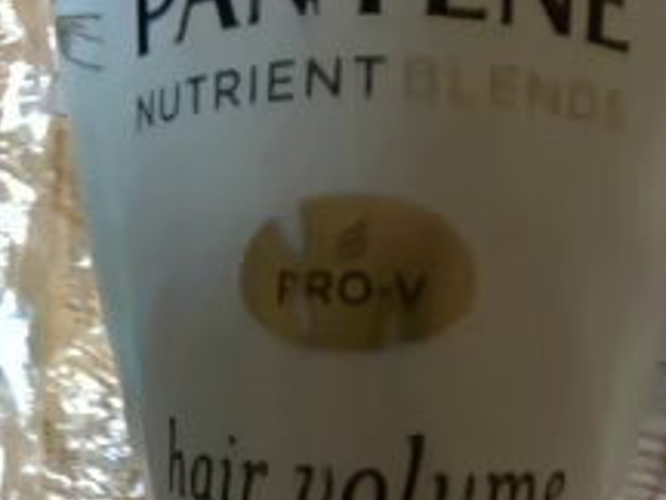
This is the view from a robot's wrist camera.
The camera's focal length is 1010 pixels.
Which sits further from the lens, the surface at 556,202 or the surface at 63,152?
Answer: the surface at 63,152
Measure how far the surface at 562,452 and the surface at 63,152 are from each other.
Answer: 108 millimetres
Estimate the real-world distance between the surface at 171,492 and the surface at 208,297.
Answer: 13 millimetres
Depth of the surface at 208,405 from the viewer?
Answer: 57 millimetres
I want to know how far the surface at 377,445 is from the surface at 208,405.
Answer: 10 millimetres
